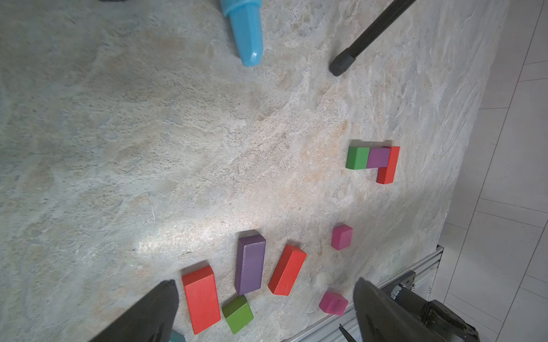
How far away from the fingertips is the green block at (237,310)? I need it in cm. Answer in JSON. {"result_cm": 15.4}
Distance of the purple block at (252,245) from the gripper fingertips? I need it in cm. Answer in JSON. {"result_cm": 11.4}
